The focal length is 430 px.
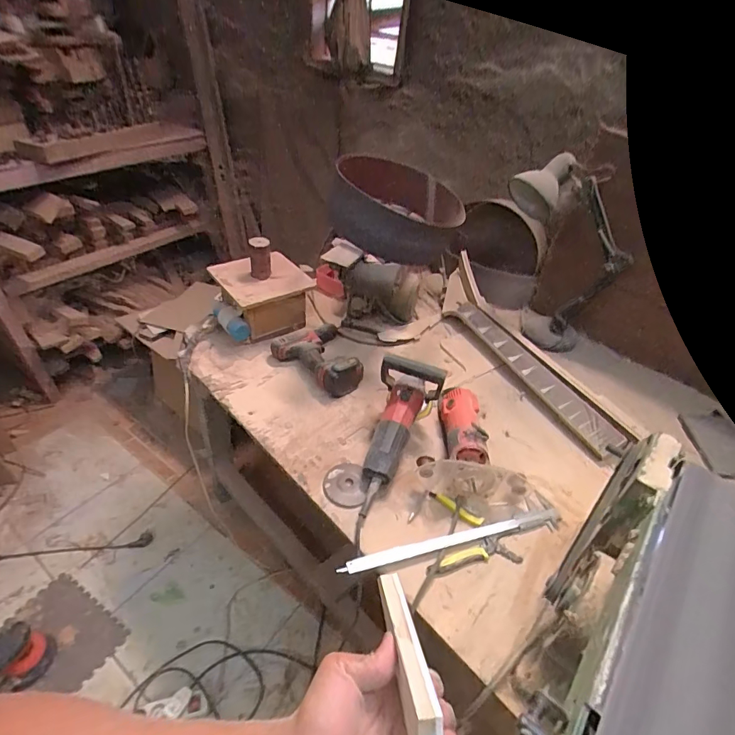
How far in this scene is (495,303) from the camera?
121.0 centimetres

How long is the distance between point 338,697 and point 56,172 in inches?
66.89

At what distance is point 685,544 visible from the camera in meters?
0.443

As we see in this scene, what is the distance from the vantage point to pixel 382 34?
169.6cm

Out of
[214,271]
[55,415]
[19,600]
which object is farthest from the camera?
[55,415]

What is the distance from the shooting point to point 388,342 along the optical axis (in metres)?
1.093

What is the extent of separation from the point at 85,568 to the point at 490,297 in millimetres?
1424

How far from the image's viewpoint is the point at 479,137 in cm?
120.8

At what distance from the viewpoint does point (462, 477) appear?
72.5 centimetres

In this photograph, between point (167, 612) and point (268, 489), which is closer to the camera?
point (167, 612)

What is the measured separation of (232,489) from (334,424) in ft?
2.592

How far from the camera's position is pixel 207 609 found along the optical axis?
48.44 inches

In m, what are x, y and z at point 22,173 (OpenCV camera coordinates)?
(-1.074, -0.603, 1.344)

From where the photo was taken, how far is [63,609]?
3.958 feet

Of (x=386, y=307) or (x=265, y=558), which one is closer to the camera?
(x=386, y=307)

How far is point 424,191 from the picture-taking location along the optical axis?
3.258 feet

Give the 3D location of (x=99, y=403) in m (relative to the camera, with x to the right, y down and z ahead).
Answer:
(-1.109, 0.150, 1.789)

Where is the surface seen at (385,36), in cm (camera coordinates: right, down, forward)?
(7.1, -131.5, 171.8)

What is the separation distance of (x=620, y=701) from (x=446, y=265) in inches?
40.55

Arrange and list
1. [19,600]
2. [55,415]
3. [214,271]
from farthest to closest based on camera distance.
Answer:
[55,415] → [19,600] → [214,271]

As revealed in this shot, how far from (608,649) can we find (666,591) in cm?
8.7

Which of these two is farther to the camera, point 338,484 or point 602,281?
point 602,281

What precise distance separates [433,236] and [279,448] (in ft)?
1.759
